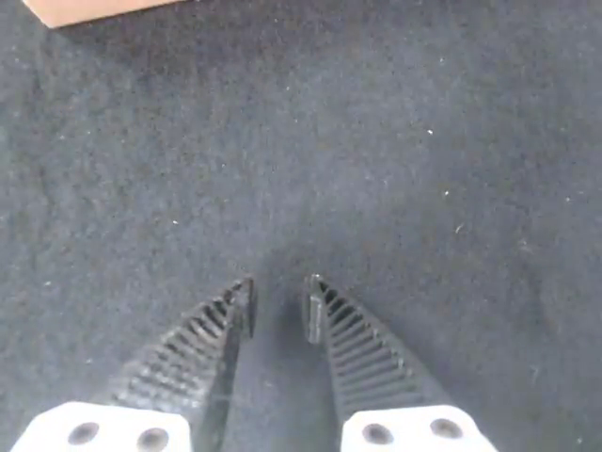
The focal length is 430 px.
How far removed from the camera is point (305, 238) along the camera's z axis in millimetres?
155

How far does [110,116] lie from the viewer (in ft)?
0.516

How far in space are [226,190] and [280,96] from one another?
0.040 meters

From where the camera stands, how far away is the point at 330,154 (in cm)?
15.7

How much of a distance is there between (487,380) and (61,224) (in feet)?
0.532

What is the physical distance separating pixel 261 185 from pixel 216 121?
0.029 meters

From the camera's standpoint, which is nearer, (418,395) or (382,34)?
(418,395)

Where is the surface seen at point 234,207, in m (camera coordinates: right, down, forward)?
(-0.022, -0.005, 0.155)

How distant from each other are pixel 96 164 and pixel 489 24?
0.506 ft

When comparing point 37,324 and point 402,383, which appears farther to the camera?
point 37,324

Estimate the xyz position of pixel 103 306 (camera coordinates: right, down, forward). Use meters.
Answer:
(-0.068, 0.031, 0.153)

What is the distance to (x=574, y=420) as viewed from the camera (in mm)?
150

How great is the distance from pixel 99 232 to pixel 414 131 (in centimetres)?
12.1

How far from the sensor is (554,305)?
153 mm

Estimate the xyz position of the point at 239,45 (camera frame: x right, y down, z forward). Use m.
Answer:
(-0.021, -0.065, 0.160)

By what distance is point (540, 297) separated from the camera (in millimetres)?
153

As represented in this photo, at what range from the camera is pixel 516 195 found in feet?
0.511

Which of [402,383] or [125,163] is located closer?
[402,383]

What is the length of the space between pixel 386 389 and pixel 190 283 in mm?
86

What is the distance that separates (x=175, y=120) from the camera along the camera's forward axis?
157mm

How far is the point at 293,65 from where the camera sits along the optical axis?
6.26 inches
